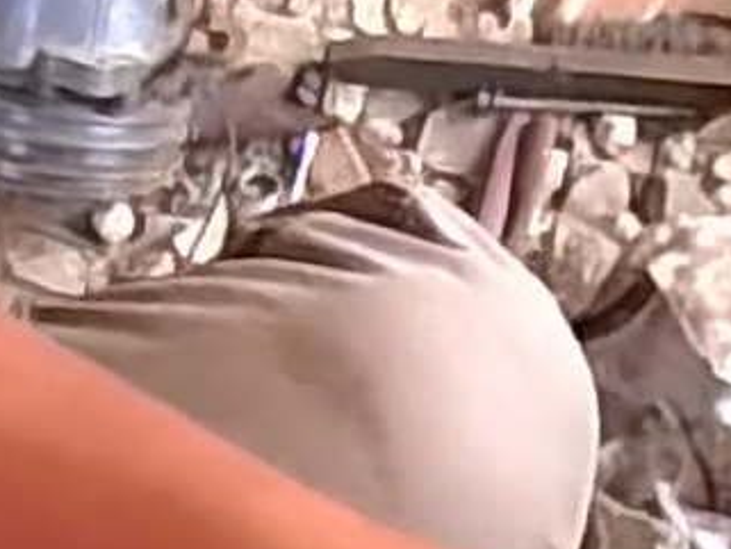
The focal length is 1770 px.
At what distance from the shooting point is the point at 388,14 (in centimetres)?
103.6

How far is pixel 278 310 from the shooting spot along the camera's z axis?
0.378m

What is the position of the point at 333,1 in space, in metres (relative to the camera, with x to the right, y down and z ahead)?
(-0.019, -0.161, 1.038)

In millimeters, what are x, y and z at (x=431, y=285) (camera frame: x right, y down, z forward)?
(14, 2, 388)

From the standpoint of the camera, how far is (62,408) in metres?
0.314

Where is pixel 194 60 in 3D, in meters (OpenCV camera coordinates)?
(-0.087, -0.109, 0.903)

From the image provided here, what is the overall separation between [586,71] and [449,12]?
0.366ft

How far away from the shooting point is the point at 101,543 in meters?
0.297

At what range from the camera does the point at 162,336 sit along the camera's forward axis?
1.242ft

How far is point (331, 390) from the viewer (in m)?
0.367

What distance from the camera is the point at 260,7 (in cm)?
103.1

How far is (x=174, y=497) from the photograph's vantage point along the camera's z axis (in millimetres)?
300

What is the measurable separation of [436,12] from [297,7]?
0.085 m

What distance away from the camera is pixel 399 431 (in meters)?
0.364

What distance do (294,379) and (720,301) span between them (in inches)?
20.21

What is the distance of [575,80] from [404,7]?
125 millimetres
